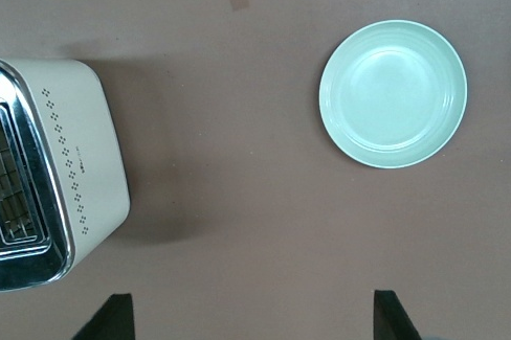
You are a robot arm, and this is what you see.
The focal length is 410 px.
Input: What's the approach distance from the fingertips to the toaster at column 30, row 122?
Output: ~24.5 cm
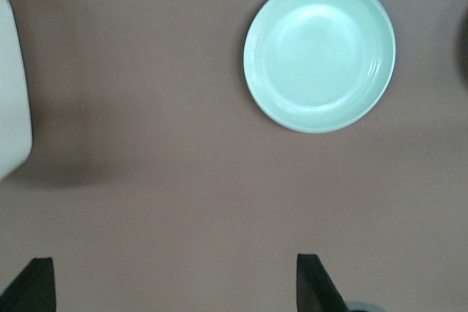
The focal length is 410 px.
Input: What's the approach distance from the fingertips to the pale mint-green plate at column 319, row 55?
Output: ~39.9 cm
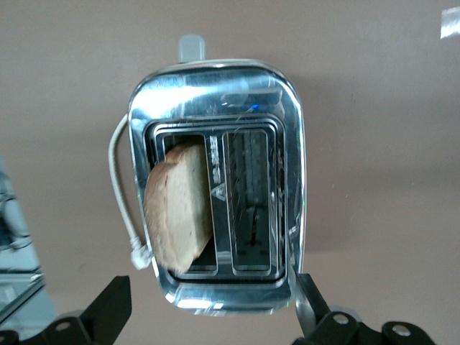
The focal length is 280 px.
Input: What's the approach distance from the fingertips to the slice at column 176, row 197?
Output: ~6.9 cm
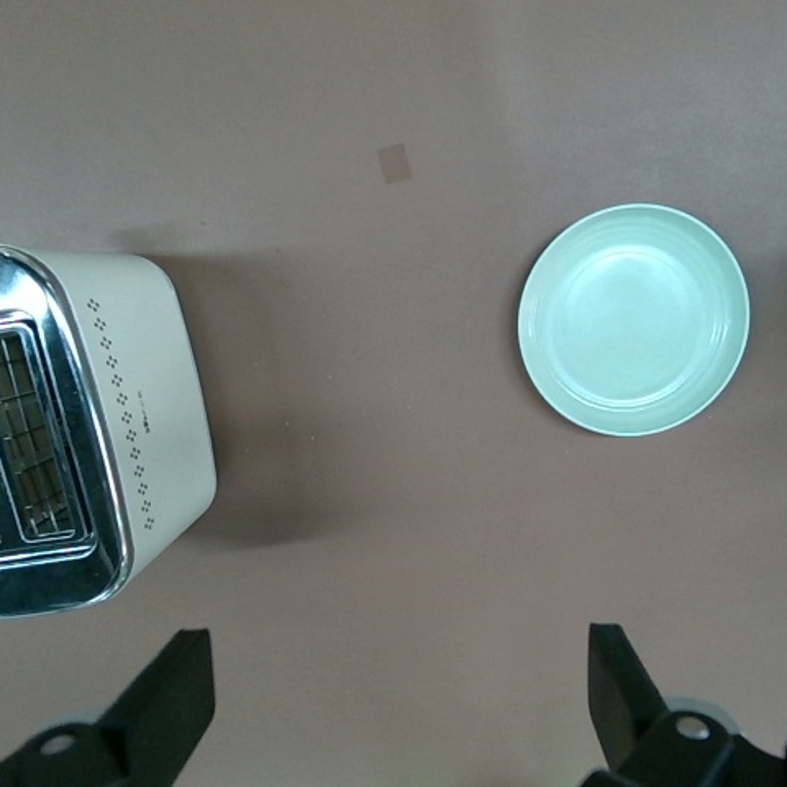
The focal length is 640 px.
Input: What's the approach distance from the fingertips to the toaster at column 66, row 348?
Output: ~24.4 cm
